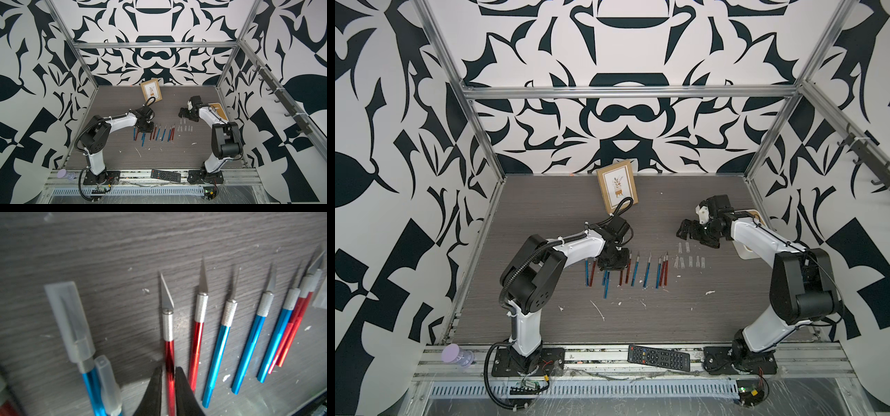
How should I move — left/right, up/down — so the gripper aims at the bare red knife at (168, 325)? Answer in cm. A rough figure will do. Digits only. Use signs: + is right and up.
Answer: 0, 4
